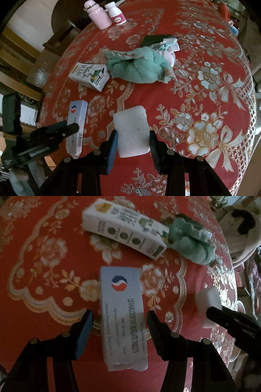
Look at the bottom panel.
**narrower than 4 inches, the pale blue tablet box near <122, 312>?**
Yep

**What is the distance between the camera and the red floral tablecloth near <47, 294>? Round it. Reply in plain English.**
5 inches, roughly.

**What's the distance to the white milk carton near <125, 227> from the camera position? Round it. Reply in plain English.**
Maybe 5 inches.

